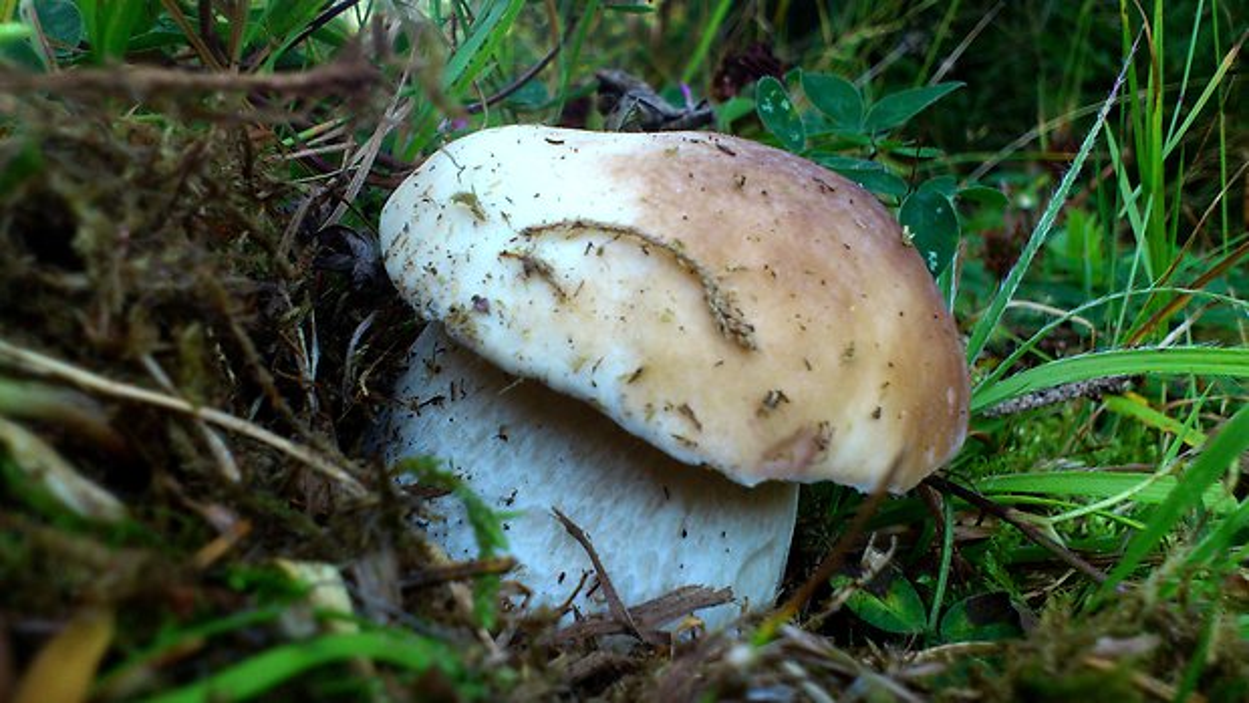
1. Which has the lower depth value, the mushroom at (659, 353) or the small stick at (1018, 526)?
mushroom
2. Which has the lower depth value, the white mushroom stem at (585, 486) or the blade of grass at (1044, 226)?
white mushroom stem
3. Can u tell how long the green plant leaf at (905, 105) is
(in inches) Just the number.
0.8
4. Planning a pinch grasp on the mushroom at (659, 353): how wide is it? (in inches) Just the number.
3.4
